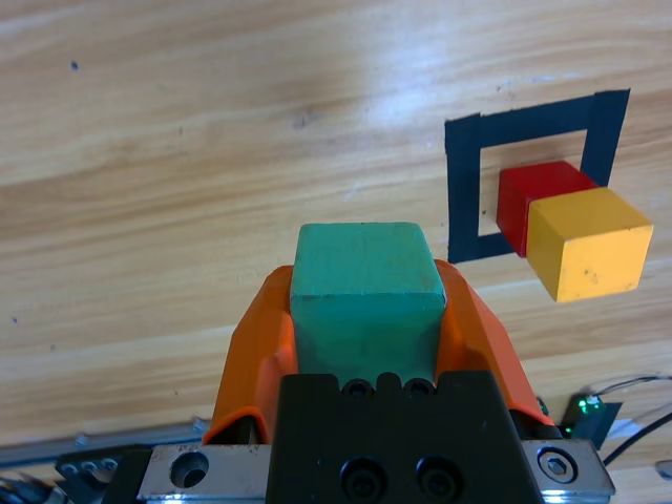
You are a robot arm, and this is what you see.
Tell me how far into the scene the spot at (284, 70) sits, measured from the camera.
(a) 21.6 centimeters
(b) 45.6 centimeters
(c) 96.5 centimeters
(a)
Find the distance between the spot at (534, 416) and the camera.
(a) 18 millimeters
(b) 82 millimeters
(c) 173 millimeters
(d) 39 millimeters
(b)
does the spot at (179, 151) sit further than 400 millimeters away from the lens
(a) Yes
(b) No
(b)
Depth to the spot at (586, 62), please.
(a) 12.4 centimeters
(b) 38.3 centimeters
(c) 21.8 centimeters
(c)
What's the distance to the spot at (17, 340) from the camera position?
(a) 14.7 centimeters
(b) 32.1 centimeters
(b)
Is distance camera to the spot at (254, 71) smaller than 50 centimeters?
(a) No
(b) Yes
(b)
